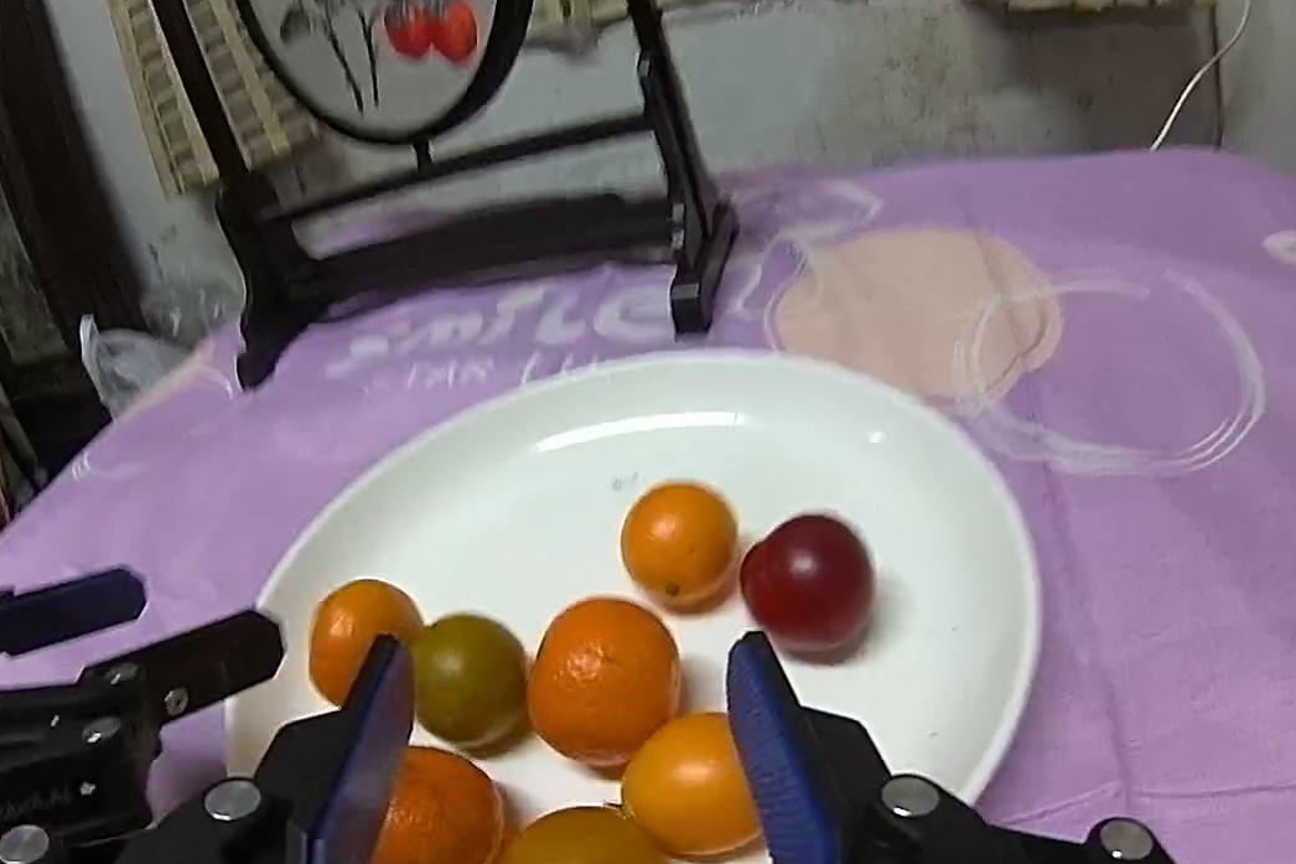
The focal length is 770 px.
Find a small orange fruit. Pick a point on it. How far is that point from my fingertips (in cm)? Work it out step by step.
Where the fingertips would meet: pixel (583, 670), depth ≈ 12.9 cm
Small orange fruit: pixel (602, 692), depth ≈ 18.2 cm
Forward = object depth − fingertip depth = 18.2 − 12.9 = 5.3 cm
Right of the fingertips ≈ 0.5 cm
Down from the fingertips ≈ 2.1 cm
Total distance = √(forward² + right² + down²) = √(5.3² + 0.5² + 2.1²) = 5.7 cm
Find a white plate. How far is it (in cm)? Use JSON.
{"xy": [499, 513], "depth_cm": 31.3}
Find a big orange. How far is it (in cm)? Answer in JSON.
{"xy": [445, 827], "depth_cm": 16.4}
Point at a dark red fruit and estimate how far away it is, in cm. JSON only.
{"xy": [809, 575], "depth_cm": 19.7}
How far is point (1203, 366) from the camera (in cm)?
24.2
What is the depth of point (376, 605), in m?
0.227
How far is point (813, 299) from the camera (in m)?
0.384
